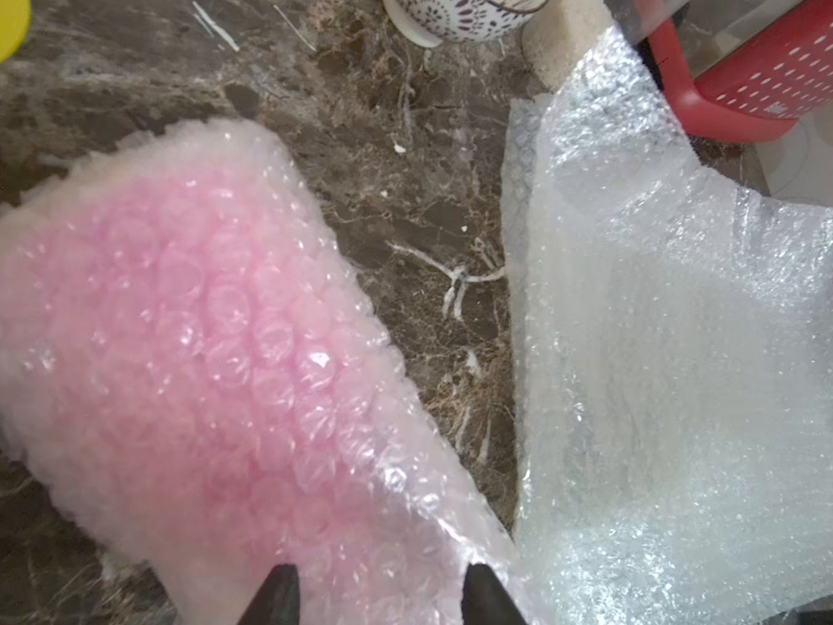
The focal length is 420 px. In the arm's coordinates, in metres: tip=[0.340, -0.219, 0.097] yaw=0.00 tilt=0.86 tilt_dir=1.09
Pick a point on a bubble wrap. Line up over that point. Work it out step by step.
Bubble wrap: at (698, 471)
Spot straight below the gripper: (279, 538)
Offset right in the picture ≈ 0.286 m
Offset up in the picture ≈ 0.024 m
Picture right, in the arm's axes = (cos(yaw), sin(yaw)) = (cos(0.00), sin(0.00)) = (1.000, 0.000)
Picture up, in the arm's axes = (-sin(yaw), cos(yaw)) = (0.000, 1.000)
Move = offset right · picture right + offset up · picture up = 0.286 · (1.000, 0.000) + 0.024 · (0.000, 1.000) = (0.286, 0.024) m
Goal = tip + move = (0.340, -0.219) + (0.286, 0.024) = (0.626, -0.195) m
Length of the move = √(0.286² + 0.024²) = 0.287 m
Lined up before the move (within 0.02 m)? 0.287 ≥ 0.02, so no
